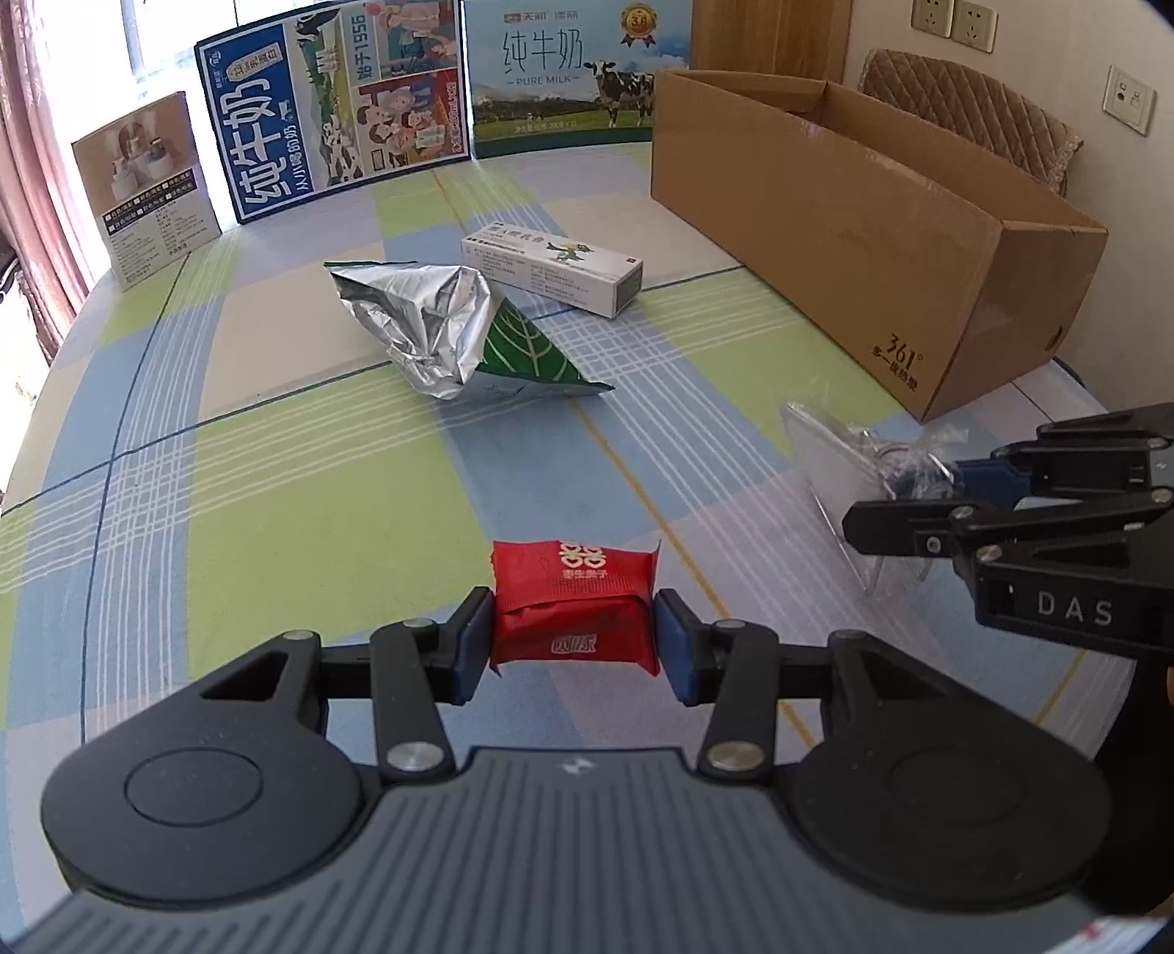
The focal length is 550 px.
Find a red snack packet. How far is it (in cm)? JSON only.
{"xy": [573, 602], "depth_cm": 14.2}
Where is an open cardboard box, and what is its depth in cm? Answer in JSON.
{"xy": [881, 235], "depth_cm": 24.9}
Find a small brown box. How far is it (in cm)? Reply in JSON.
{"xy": [147, 184], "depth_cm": 36.6}
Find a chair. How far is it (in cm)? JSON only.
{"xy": [976, 111], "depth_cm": 54.2}
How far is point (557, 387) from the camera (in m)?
0.276
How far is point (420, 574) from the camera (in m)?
0.216
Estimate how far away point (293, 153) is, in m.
0.456
